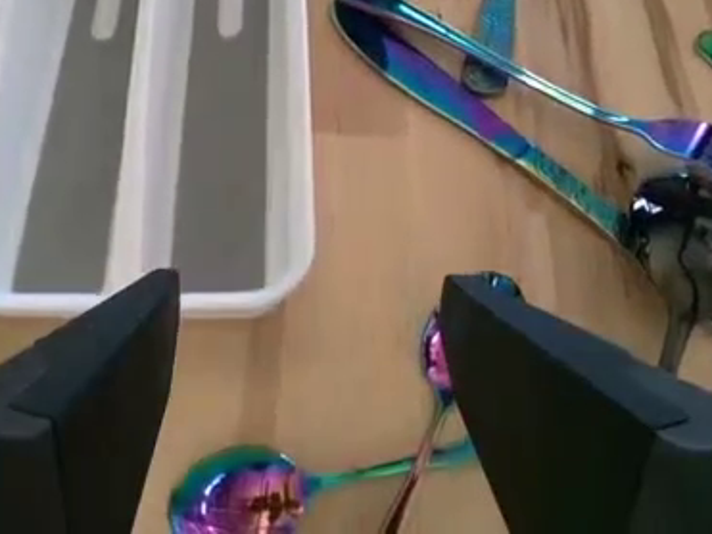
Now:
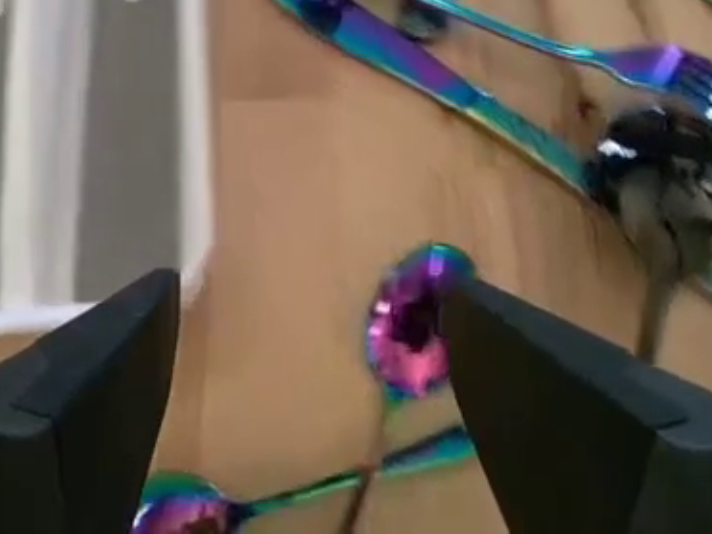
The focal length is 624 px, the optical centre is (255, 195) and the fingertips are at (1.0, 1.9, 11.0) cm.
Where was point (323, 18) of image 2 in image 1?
[396, 67]
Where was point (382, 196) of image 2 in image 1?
[443, 228]
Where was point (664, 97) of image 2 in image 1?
[691, 164]
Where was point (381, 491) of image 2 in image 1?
[429, 478]
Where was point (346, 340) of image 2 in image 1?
[404, 348]
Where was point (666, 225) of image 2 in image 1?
[687, 274]
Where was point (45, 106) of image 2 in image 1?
[154, 123]
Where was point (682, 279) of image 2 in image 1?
[698, 322]
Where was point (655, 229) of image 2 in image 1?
[677, 276]
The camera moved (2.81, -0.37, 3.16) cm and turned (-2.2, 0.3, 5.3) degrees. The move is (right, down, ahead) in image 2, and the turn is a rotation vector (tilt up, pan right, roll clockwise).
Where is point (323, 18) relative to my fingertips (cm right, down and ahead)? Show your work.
Same point in image 1: (396, 67)
Lens distortion: small
Without the rotation = (396, 67) rotated by (2.2, -0.3, -5.3) degrees = (380, 30)
Shift in x = 380 − 323 = 57 px
Pixels from centre = 380 − 255 = 125 px
Depth = (focal length × move right − pixels from centre × move ahead) / shift = (624 × 2.81 − 125 × 3.16) / 57 = (1753.44 − 395) / 57 = 1358.44 / 57 = 23.8 cm
Right of the camera = (x − centre x) × depth / focal length = (323 − 255) × 23.8 / 624 = 2.6 cm
Down from the camera = (y − centre y) × depth / focal length = (18 − 195) × 23.8 / 624 = -6.8 cm
Offset = (right, down, depth) − fingertips = (2.6, -6.8, 23.8) − (1.0, 1.9, 11.0) = (1.6, -8.7, 12.8) cm
If I closed now, would that point be between the fingertips? no
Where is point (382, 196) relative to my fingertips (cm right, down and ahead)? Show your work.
Same point in image 1: (443, 228)
Lens distortion: small
Without the rotation = (443, 228) rotated by (2.2, -0.3, -5.3) degrees = (440, 187)
Shift in x = 440 − 382 = 58 px
Pixels from centre = 440 − 255 = 185 px
Depth = (focal length × move right − pixels from centre × move ahead) / shift = (624 × 2.81 − 185 × 3.16) / 58 = (1753.44 − 584.6) / 58 = 1168.84 / 58 = 20.2 cm
Right of the camera = (x − centre x) × depth / focal length = (382 − 255) × 20.2 / 624 = 4.1 cm
Down from the camera = (y − centre y) × depth / focal length = (196 − 195) × 20.2 / 624 = 0.0 cm
Offset = (right, down, depth) − fingertips = (4.1, 0.0, 20.2) − (1.0, 1.9, 11.0) = (3.1, -1.9, 9.2) cm
If I closed now, would that point be between the fingertips? no
